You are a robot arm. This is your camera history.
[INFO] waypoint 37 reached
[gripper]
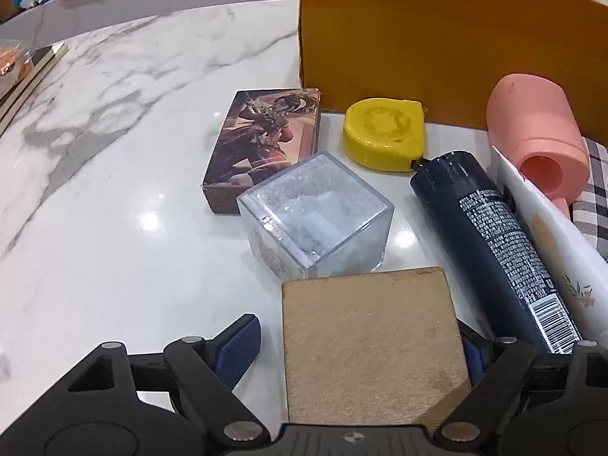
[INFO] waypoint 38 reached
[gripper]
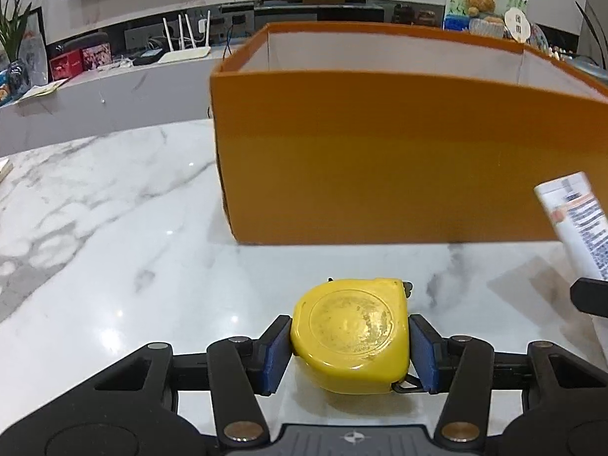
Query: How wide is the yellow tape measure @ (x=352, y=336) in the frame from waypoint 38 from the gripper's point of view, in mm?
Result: 43 mm
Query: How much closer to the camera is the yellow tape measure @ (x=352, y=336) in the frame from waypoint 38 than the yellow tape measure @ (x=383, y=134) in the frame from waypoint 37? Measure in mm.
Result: 74 mm
